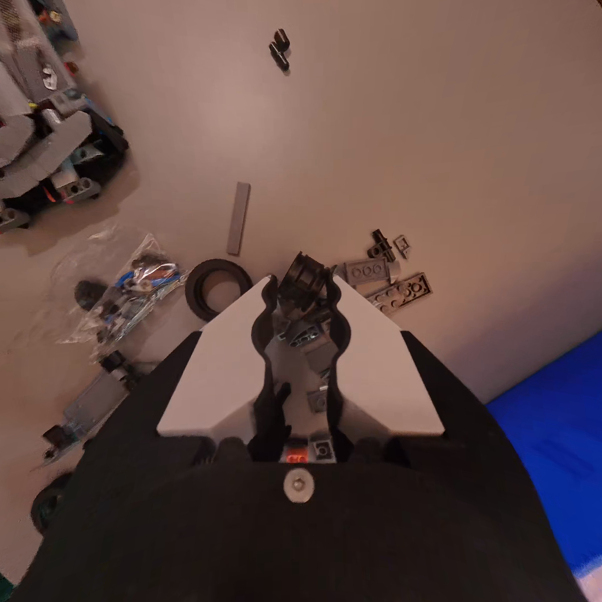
Prompt: camera to the point at x=408, y=169 distance pls
Tell me briefly.
Response: It's roughly 17.8 cm from the lens.

Prompt: From the camera, how far is the point at x=556, y=40? Tell me briefly.
Response: It's about 17.1 cm away.

Prompt: The point at x=184, y=110 is how far from the camera? Tell me briefly.
Response: It's roughly 17.6 cm from the lens.

Prompt: what is distance of the point at x=4, y=387 to the camera
Tell me briefly.
Response: Roughly 19.0 cm from the viewpoint.

Prompt: Tell me how far into the scene the point at x=206, y=312 sits, measured from the camera. Tell me briefly.
Response: Close to 17.4 cm.

Prompt: Q: distance between the point at x=556, y=40 and the point at x=593, y=314? Tell me briefly.
Response: It's about 18.3 cm.

